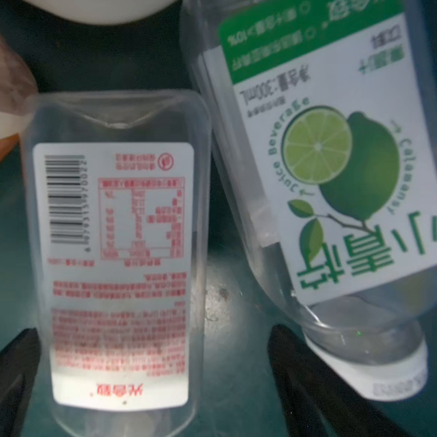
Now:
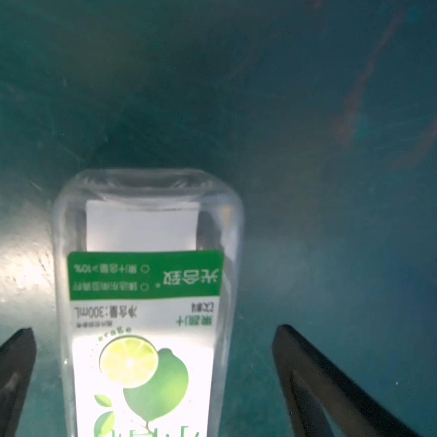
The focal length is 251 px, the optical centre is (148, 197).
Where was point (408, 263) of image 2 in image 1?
out of view
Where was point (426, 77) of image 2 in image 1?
out of view
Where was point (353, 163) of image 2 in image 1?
out of view
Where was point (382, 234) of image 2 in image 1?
out of view
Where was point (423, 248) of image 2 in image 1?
out of view
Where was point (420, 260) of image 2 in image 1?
out of view
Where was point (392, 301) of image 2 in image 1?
out of view
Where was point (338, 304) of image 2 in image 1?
out of view
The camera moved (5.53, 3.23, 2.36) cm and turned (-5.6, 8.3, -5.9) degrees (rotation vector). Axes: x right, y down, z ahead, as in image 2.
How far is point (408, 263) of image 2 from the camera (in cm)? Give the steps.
Match in image 1: out of view, so can't triangulate
Depth ≈ 14.1 cm
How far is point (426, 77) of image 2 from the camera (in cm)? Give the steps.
Match in image 1: out of view, so can't triangulate
Depth ≈ 11.6 cm
